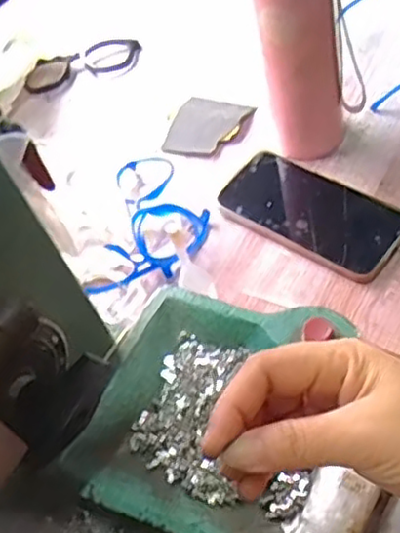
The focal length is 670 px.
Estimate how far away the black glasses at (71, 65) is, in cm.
72.7
